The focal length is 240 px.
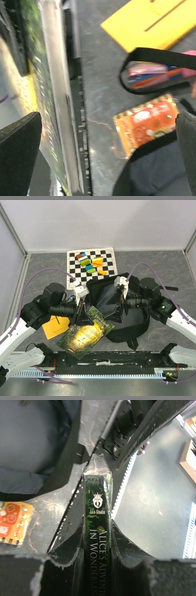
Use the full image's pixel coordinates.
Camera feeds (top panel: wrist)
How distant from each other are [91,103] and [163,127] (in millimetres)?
146

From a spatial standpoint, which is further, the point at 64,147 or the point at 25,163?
the point at 64,147

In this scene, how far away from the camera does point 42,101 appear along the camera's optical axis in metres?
0.17

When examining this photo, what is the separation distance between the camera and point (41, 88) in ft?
0.54

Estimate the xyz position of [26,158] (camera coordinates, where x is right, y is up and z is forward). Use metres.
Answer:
(-0.037, -0.031, 0.125)

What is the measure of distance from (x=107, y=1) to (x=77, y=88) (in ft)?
0.76

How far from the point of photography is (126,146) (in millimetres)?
392

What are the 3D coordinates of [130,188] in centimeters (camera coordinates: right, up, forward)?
(4.5, -12.4, 32.7)

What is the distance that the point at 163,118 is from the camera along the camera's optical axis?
1.264 feet

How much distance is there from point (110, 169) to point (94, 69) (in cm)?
20.1

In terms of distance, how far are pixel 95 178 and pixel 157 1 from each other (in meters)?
0.37

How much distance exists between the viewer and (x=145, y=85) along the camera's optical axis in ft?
1.32

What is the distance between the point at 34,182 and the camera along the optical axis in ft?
1.41

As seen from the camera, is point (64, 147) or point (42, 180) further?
point (42, 180)

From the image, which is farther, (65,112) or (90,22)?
(90,22)

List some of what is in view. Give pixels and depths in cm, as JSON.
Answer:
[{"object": "small orange notebook", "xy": [146, 122], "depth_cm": 39.3}, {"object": "yellow notebook", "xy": [164, 8], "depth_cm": 46.8}]

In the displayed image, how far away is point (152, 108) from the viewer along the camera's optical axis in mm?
396

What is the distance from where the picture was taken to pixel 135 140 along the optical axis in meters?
0.39
